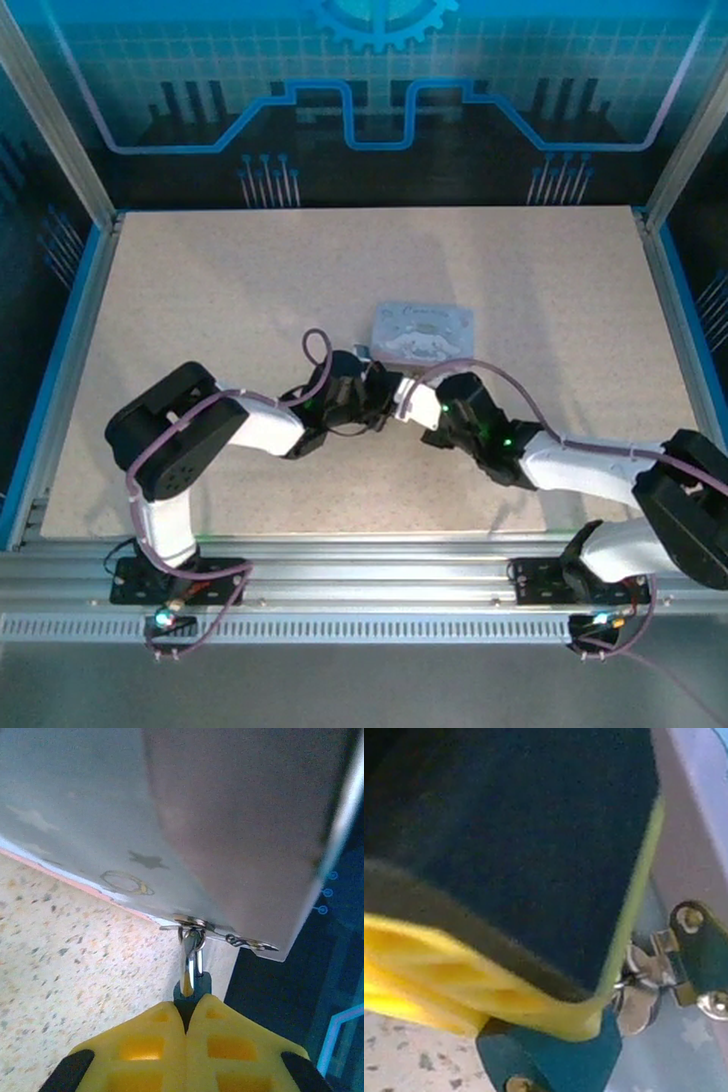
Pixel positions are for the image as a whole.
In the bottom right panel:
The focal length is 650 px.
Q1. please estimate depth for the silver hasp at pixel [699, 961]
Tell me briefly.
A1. I'd estimate 12.2 cm.

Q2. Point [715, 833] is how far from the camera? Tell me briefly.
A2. It's about 12.4 cm away.

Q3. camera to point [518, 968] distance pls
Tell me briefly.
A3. Close to 6.4 cm.

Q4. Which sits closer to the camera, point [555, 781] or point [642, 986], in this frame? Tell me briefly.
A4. That's point [555, 781].

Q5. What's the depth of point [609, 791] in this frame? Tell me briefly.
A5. Roughly 7.3 cm.

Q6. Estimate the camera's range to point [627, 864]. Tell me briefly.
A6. It's roughly 7.7 cm from the lens.

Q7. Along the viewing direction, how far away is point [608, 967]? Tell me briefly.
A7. That's 7.2 cm.

